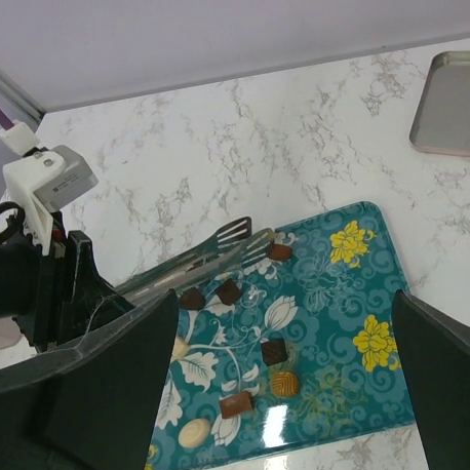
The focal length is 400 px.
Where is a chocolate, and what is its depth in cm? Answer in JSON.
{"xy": [235, 404], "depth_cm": 43.8}
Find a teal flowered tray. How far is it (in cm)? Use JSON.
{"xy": [324, 300], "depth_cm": 47.9}
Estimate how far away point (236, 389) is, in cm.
46.3
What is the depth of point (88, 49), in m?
0.763
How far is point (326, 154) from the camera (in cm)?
58.7
